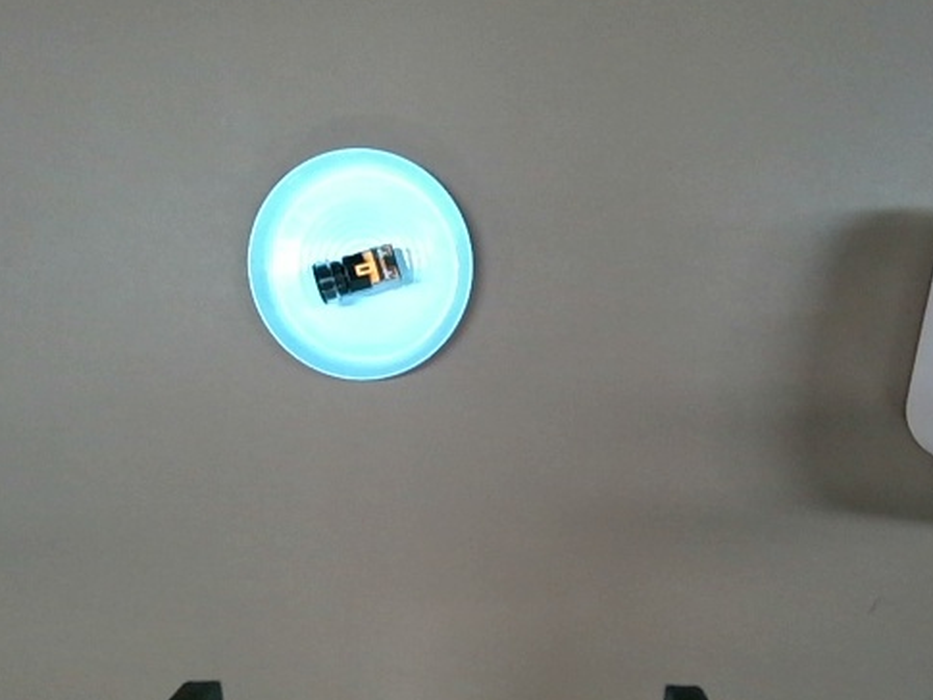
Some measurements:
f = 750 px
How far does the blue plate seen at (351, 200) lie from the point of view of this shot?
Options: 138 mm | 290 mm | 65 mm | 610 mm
610 mm
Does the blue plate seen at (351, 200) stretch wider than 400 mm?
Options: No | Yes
No
